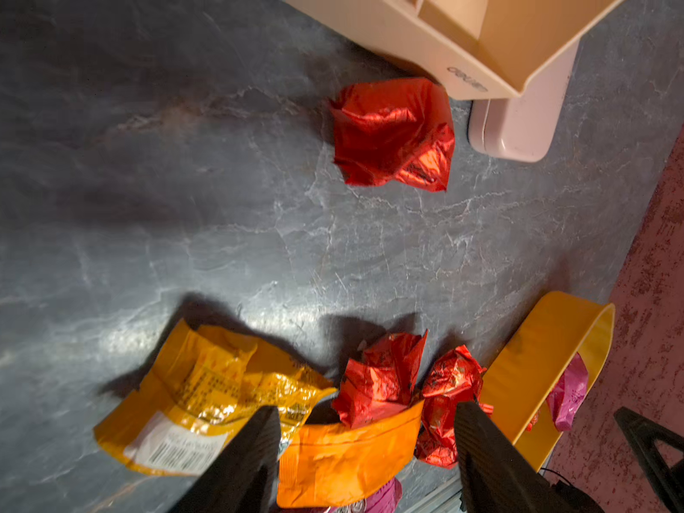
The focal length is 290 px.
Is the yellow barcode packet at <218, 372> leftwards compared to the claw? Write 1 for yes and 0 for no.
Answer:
1
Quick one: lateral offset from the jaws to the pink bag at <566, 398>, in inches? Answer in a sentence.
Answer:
The arm's lateral step to align the jaws with the pink bag at <566, 398> is 10.1 inches right.
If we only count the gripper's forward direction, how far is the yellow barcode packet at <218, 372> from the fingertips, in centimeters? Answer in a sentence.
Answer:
In the pointing direction, the distance still to close between the jaws and the yellow barcode packet at <218, 372> is 3.0 centimeters.
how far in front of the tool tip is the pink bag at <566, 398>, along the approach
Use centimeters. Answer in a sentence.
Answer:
To be level with the pink bag at <566, 398>, the gripper must still advance 18.9 centimeters.
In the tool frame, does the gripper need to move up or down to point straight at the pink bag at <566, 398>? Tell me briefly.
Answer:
The gripper should go down.
